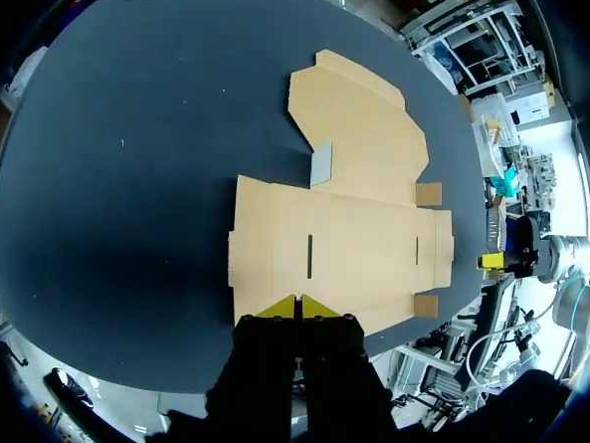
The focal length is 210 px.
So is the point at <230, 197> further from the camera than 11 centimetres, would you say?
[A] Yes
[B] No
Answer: A
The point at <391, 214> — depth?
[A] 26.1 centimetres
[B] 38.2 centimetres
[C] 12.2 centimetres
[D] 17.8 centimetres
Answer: A
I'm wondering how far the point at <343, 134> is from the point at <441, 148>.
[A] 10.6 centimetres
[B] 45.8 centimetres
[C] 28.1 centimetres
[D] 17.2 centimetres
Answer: C
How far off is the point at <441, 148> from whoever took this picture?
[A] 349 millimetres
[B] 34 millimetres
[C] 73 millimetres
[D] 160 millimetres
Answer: A
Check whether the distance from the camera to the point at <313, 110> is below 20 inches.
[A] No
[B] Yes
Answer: B
